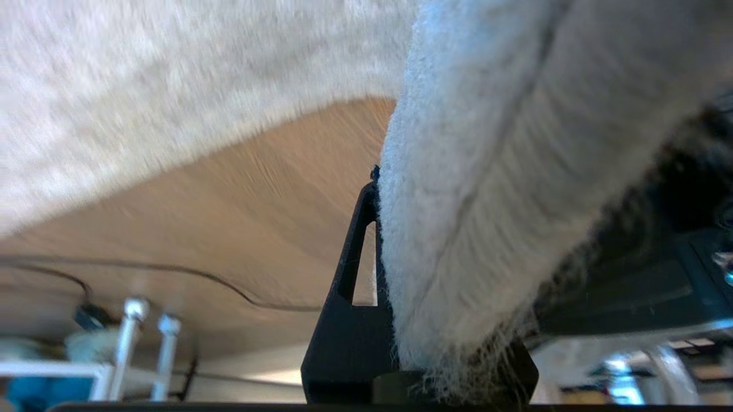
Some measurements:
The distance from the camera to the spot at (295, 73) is 349 mm.
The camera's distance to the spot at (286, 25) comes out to 308 mm.
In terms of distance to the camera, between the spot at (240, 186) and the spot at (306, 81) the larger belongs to the spot at (240, 186).
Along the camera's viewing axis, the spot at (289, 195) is 524 mm out.
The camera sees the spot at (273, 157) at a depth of 451 mm.
